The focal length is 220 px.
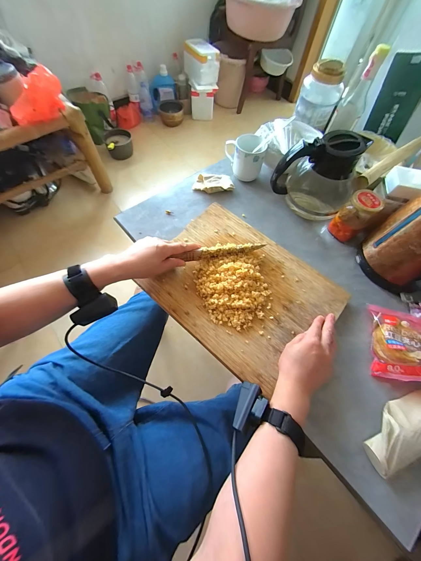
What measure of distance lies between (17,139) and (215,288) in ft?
3.590

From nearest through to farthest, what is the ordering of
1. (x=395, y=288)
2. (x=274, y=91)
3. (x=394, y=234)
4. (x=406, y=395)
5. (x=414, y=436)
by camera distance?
(x=414, y=436)
(x=406, y=395)
(x=394, y=234)
(x=395, y=288)
(x=274, y=91)

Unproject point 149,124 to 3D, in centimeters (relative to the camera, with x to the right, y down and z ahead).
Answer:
(-46.2, -118.2, 168.0)

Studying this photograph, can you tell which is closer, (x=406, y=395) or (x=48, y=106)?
(x=406, y=395)

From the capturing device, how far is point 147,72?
158.5cm

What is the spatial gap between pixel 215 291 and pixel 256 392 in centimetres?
18.5

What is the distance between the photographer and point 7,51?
97.4 centimetres

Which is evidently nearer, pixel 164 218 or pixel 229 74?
pixel 164 218

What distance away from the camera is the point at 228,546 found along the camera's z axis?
216 mm

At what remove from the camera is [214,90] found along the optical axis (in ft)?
5.260

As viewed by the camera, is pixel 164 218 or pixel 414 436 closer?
pixel 414 436

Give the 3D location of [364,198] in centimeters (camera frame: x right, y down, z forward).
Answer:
(32.7, -17.5, 47.0)

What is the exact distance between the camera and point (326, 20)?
1596mm

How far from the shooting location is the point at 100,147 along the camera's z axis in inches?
58.33

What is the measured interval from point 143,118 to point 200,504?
209.9 cm

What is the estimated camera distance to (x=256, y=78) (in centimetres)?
182.2

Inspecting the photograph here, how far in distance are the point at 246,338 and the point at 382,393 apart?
0.254m

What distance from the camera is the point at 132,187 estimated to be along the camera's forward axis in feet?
4.819

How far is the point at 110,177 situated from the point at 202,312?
142.7 cm

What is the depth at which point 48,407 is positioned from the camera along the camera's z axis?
1.166 feet

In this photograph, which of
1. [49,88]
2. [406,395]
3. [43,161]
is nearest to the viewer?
[406,395]

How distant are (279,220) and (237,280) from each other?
0.817ft

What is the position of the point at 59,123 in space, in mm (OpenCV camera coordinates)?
(-661, -688, 972)
